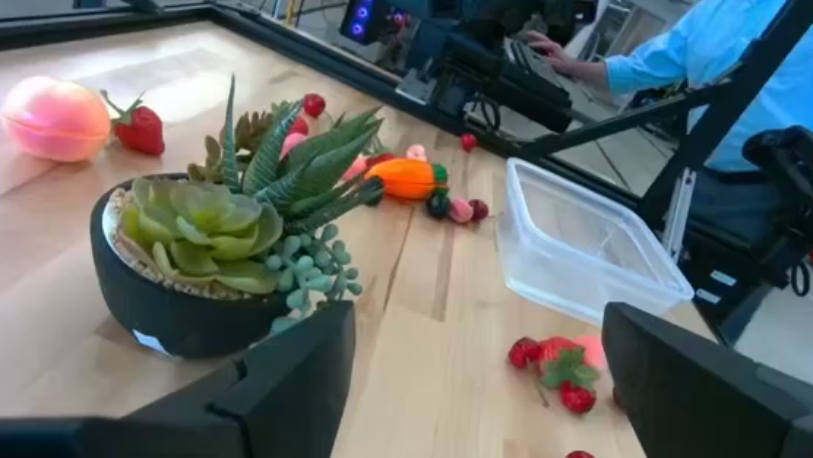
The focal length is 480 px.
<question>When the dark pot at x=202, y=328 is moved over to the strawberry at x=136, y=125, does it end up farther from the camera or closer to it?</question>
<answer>Farther</answer>
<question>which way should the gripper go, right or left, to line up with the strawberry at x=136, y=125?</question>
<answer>Left</answer>
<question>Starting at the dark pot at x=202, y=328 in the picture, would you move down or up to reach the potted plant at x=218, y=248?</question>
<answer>Up</answer>
